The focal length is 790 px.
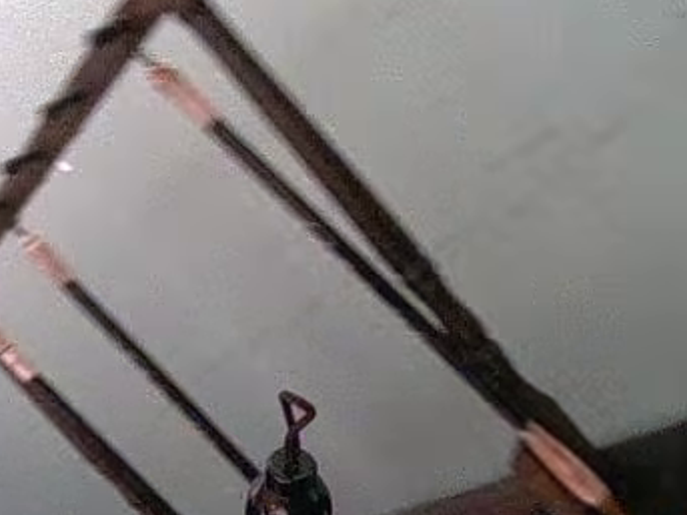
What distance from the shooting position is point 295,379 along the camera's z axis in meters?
0.574

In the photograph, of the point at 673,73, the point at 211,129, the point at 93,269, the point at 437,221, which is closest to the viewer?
the point at 211,129

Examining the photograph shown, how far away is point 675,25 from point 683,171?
0.226ft

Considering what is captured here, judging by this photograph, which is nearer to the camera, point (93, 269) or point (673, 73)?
point (673, 73)

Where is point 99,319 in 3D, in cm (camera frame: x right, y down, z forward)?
(-11.2, 2.8, 35.1)

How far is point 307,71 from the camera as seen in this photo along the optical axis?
1.447 feet

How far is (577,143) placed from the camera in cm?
41.2

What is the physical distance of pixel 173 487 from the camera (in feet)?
2.332

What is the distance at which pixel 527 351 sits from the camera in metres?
0.486

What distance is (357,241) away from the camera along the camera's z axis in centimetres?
48.7

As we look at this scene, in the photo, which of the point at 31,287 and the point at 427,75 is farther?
the point at 31,287

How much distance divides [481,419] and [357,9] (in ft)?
0.885

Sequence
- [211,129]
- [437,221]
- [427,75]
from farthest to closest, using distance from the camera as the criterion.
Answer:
[437,221] → [427,75] → [211,129]

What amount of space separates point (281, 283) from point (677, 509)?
0.906 ft

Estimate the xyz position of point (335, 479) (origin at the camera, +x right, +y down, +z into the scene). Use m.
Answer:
(-0.006, 0.176, 0.615)

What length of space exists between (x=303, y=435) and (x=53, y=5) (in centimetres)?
34.9

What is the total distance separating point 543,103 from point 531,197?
51 mm

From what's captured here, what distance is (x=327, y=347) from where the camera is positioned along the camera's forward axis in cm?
54.5

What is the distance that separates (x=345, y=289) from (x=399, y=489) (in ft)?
0.580

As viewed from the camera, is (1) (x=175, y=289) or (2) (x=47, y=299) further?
(2) (x=47, y=299)

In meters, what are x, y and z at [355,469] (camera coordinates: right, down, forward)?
(0.009, 0.163, 0.599)

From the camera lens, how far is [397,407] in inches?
21.62

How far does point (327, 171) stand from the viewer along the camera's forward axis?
0.274m
